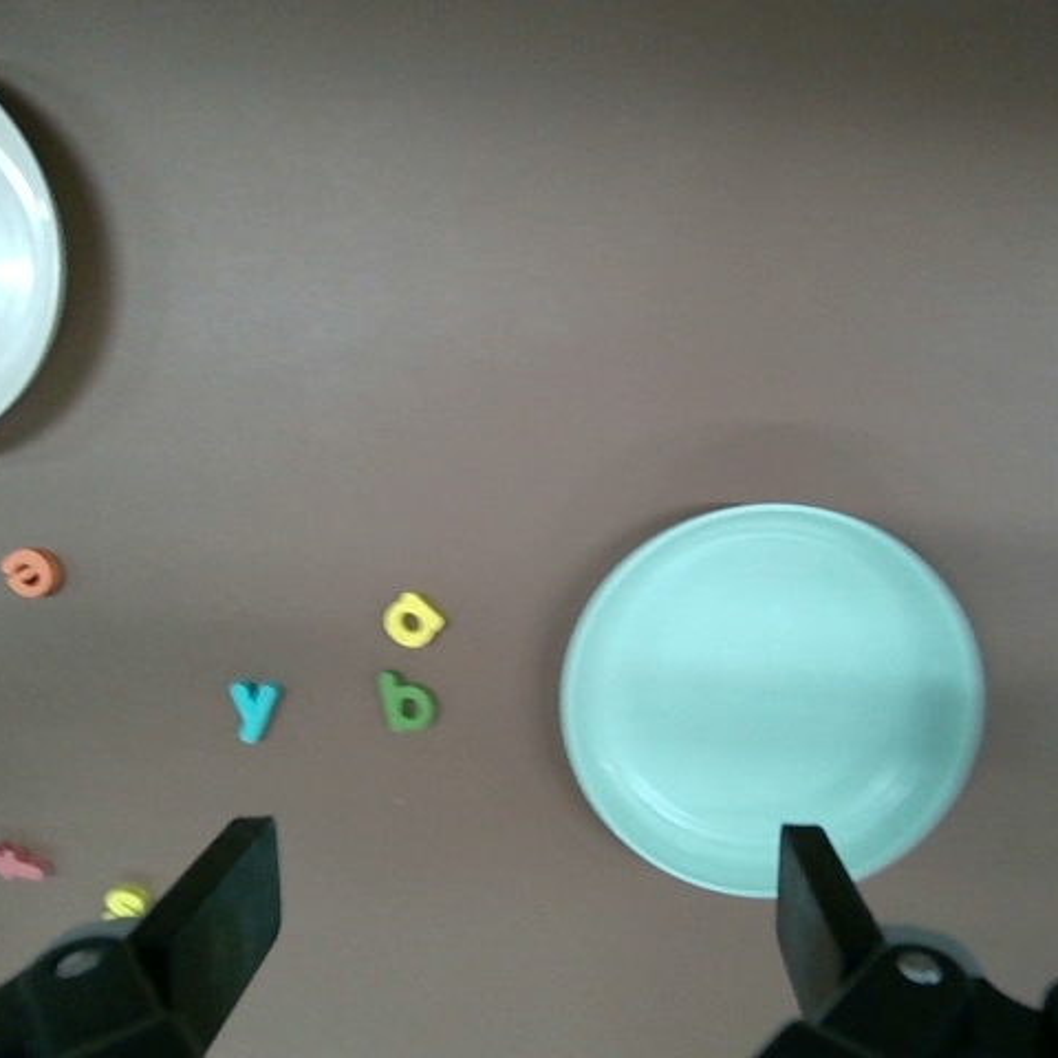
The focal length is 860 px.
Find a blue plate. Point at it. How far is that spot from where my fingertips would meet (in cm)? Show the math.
Where the fingertips would meet: pixel (535, 843), depth ≈ 16.4 cm
Blue plate: pixel (774, 666), depth ≈ 42.8 cm
Ahead = object depth - fingertip depth = 42.8 - 16.4 = 26.4 cm
Right of the fingertips ≈ 10.2 cm
Down from the fingertips ≈ 0.8 cm
Distance = √(ahead² + right² + down²) = √(26.4² + 10.2² + 0.8²) = 28.3 cm
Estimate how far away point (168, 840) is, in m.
0.47
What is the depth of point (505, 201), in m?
0.41
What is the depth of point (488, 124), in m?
0.40
